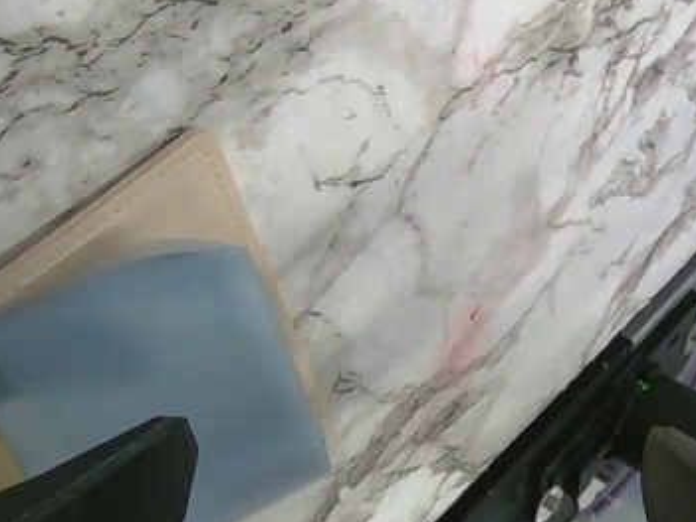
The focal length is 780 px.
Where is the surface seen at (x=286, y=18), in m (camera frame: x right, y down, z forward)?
(-0.013, -0.052, 0.179)

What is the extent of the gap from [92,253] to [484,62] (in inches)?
5.19

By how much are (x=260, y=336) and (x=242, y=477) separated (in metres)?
0.046

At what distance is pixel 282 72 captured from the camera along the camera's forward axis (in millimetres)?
183

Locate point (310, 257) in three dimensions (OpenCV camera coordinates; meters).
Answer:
(-0.010, -0.001, 0.214)

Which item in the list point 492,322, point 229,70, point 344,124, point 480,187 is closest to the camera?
point 229,70

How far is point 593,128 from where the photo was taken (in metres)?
0.307

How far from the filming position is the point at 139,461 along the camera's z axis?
12.6 centimetres

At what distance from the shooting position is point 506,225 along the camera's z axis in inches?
11.26

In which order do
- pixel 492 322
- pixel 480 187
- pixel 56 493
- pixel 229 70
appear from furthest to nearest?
1. pixel 492 322
2. pixel 480 187
3. pixel 229 70
4. pixel 56 493

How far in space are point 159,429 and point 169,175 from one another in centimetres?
5.6

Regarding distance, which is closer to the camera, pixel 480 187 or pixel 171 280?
pixel 171 280

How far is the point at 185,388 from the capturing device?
0.599ft

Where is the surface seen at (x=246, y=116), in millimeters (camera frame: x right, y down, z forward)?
(-22, -32, 181)

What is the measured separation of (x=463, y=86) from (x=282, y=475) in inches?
4.88

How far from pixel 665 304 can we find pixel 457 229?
0.267 metres

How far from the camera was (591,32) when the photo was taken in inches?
10.90

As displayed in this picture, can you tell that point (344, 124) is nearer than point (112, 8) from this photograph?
No

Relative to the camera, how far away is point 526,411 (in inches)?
14.71

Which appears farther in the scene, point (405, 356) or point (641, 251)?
point (641, 251)

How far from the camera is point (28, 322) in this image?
15.6 cm

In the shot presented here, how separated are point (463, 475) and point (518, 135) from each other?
0.162 metres

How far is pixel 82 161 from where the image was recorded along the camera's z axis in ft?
0.516
